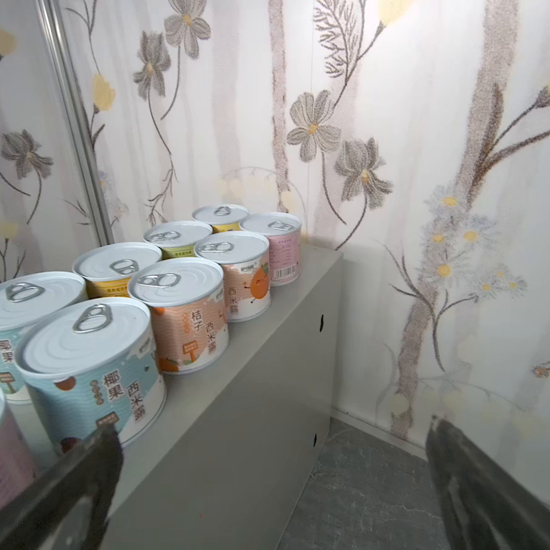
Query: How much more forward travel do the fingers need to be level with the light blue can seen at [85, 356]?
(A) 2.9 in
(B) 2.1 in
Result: (A)
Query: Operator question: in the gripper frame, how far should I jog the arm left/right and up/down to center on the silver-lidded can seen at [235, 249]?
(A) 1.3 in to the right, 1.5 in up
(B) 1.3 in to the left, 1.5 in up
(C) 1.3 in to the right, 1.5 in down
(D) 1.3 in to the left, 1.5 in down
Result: (D)
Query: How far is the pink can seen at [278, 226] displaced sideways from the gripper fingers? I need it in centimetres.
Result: 1.0 cm to the right
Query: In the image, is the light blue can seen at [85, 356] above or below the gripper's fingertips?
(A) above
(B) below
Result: (A)
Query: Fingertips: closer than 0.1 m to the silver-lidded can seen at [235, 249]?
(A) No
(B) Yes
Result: (A)
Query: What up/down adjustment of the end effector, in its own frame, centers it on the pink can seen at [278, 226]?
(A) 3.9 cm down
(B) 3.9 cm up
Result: (A)
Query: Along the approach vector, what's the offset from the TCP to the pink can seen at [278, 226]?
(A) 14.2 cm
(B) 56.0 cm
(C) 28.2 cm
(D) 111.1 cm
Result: (C)
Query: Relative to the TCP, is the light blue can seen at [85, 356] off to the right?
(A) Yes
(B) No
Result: (B)
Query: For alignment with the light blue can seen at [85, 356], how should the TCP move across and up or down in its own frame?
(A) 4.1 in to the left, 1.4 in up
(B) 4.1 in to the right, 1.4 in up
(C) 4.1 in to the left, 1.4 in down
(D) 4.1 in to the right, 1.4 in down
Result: (C)
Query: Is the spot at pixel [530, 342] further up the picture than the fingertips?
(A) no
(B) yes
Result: (B)
